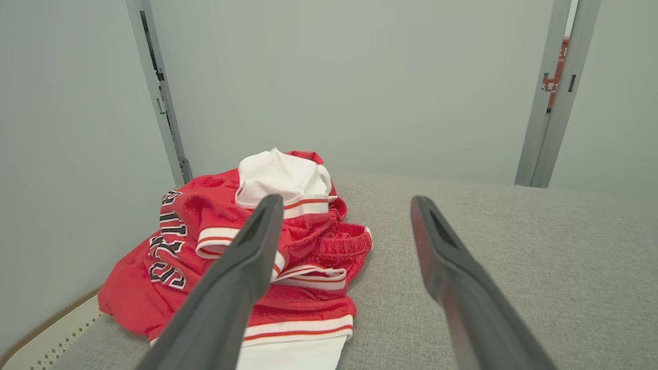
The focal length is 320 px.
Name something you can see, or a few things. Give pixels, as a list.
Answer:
- garment (281,251)

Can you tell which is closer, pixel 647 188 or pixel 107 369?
pixel 107 369

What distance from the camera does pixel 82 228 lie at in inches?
22.85

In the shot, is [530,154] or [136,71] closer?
[136,71]

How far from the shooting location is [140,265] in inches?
12.78

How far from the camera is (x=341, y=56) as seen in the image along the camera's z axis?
74.7 centimetres

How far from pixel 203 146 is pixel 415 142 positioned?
628mm

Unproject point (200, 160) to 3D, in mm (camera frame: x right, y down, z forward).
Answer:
(-403, -78, 996)

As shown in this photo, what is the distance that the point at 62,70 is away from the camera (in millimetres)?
511

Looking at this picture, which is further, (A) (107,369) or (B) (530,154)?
(B) (530,154)

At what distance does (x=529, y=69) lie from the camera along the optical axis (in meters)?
0.65

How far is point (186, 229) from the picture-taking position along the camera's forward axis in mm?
301

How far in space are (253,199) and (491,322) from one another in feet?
0.84

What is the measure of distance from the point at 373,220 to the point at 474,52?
0.49 metres

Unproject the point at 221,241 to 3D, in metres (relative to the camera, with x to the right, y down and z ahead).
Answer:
(-0.085, 0.045, 0.251)

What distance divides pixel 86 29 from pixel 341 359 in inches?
26.04

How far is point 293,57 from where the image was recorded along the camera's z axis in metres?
0.78

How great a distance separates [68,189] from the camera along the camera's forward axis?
1.794 feet
